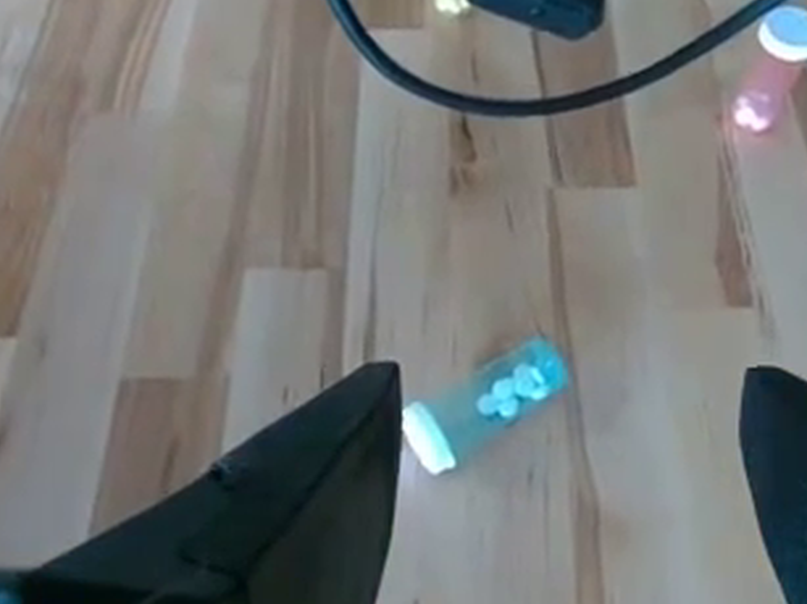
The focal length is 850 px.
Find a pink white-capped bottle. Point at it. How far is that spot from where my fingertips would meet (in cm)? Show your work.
Where the fingertips would meet: at (589, 408), depth ~ 11.0 cm
Pink white-capped bottle: at (795, 32), depth ~ 37.6 cm
Ahead = object depth - fingertip depth = 37.6 - 11.0 = 26.6 cm
Right of the fingertips ~ 11.6 cm
Down from the fingertips ~ -12.0 cm
Distance = sqrt(ahead**2 + right**2 + down**2) = sqrt(26.6**2 + 11.6**2 + (-12.0)**2) = 31.4 cm
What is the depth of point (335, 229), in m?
0.381
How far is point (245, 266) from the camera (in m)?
0.369
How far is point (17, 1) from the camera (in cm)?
44.1
